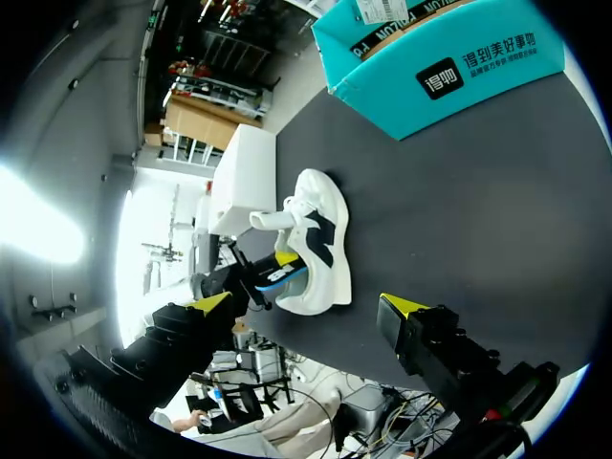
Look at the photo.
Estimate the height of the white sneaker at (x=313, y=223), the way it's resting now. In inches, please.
5.9

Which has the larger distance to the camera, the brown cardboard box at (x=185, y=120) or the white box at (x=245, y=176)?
brown cardboard box

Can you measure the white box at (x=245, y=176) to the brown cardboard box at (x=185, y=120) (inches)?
128.8

